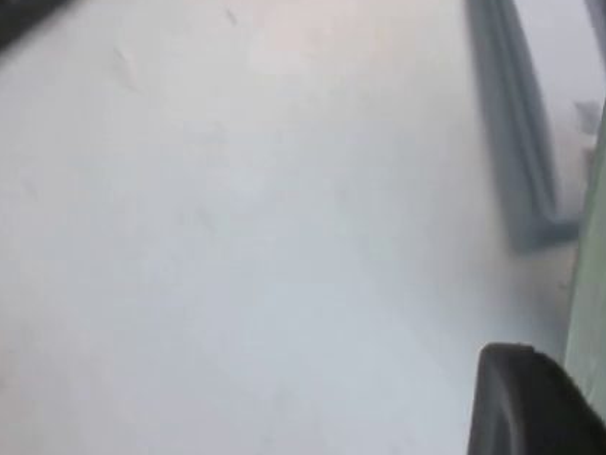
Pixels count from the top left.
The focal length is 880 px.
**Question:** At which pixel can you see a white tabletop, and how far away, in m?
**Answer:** column 225, row 230, 0.319 metres

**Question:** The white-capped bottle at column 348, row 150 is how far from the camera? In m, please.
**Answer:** Not visible.

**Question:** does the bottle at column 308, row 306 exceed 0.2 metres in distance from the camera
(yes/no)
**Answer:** Not visible.

